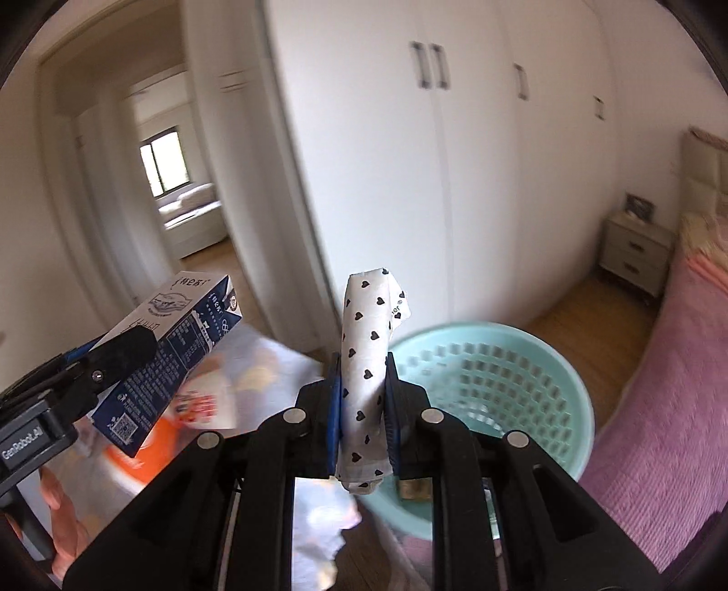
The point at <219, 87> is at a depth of 72.4 centimetres.
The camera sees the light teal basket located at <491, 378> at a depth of 36.3 centimetres.
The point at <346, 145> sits 49.2 centimetres from the camera.
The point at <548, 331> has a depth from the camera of 118.3 centimetres.
